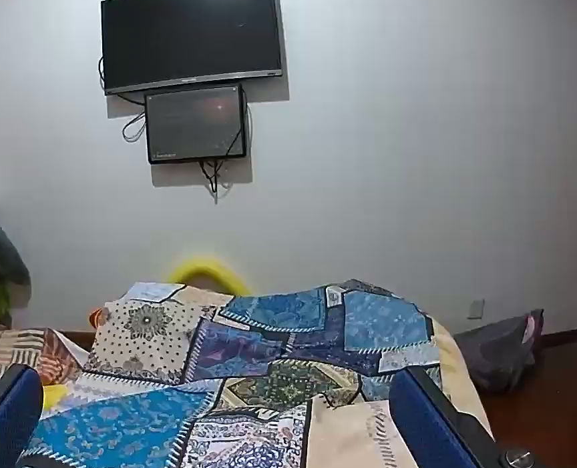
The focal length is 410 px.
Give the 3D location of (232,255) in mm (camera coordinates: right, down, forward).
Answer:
(-239, 92, 1737)

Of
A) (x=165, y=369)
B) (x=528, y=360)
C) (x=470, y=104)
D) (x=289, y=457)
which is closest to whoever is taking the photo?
(x=289, y=457)

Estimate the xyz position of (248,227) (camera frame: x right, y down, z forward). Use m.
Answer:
(-0.165, -0.027, 1.716)

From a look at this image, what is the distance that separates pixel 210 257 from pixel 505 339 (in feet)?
4.337

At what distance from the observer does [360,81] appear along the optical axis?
161.8cm

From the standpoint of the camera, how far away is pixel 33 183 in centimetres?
164.3

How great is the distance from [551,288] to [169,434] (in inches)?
79.37

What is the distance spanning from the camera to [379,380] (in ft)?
2.417

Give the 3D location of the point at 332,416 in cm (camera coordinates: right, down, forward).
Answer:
(6.7, 24.4, 52.0)

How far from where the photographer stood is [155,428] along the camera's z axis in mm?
509

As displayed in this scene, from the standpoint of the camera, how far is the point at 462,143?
1672 mm

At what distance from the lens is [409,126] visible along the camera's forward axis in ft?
5.429

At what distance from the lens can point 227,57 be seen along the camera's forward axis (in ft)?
4.979

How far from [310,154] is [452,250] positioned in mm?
759

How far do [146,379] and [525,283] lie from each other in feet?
5.910

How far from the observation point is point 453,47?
159.8cm

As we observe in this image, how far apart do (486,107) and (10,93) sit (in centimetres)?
220.6

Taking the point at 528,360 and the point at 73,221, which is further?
the point at 73,221

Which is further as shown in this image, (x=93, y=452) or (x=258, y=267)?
(x=258, y=267)

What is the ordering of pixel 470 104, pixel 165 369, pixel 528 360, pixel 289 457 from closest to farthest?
pixel 289 457, pixel 165 369, pixel 528 360, pixel 470 104

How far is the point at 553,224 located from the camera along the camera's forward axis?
174.3 cm

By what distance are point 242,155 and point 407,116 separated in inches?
28.11

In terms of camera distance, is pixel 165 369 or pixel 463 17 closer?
pixel 165 369
